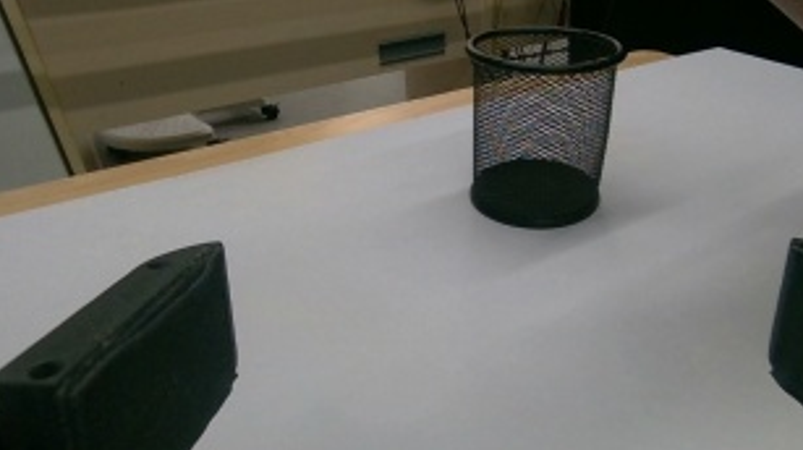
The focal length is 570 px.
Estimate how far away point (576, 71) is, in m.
0.288
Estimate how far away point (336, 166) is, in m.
0.422
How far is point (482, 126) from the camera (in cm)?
32.9
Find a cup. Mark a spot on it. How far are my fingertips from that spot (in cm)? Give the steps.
Where the fingertips would meet: at (488, 265), depth ≈ 11.4 cm
Cup: at (540, 126), depth ≈ 30.7 cm
Ahead = object depth − fingertip depth = 30.7 − 11.4 = 19.3 cm
Right of the fingertips ≈ 4.4 cm
Down from the fingertips ≈ -6.2 cm
Distance = √(ahead² + right² + down²) = √(19.3² + 4.4² + (-6.2)²) = 20.7 cm
